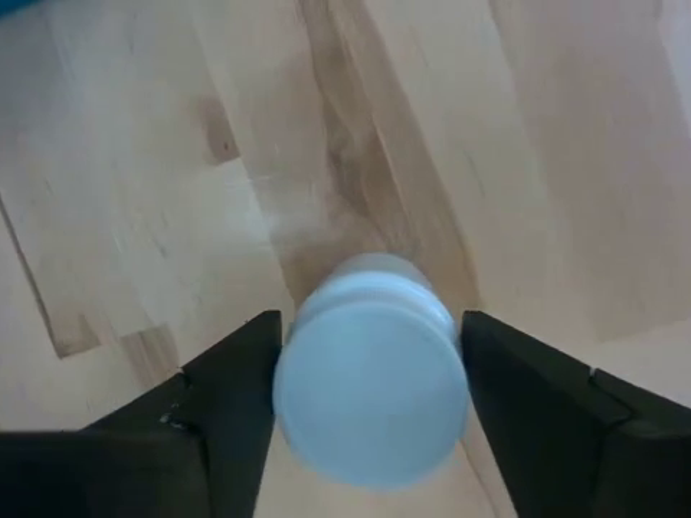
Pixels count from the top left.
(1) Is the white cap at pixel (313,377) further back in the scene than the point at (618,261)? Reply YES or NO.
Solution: NO
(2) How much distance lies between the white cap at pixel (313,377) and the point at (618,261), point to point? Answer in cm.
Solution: 11.3 centimeters
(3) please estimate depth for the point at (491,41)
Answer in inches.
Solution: 5.6 inches
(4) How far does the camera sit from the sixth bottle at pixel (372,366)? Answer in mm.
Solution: 82 millimeters
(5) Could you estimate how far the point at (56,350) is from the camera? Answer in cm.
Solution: 16.3 centimeters
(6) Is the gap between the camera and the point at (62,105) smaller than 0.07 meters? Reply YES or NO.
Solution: NO
